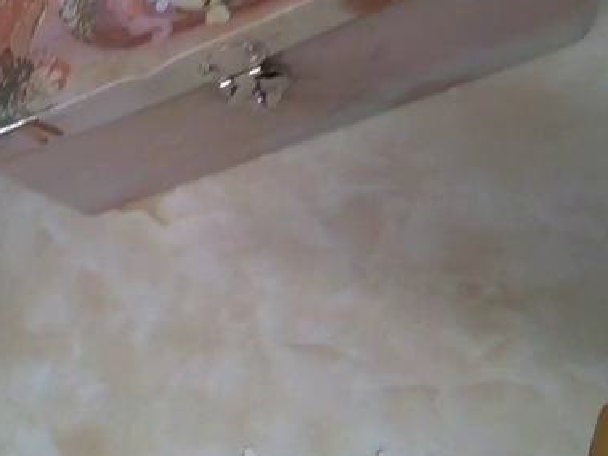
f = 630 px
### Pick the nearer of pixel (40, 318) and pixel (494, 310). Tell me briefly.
Should be pixel (494, 310).

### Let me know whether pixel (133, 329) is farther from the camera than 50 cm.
no

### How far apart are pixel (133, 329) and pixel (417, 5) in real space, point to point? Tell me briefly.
Around 17.5 cm.

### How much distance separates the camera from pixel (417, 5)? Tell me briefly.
19.6 cm, roughly.

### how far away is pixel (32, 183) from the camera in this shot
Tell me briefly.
That's 25.3 cm.

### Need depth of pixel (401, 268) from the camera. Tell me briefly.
24.0 cm, roughly.

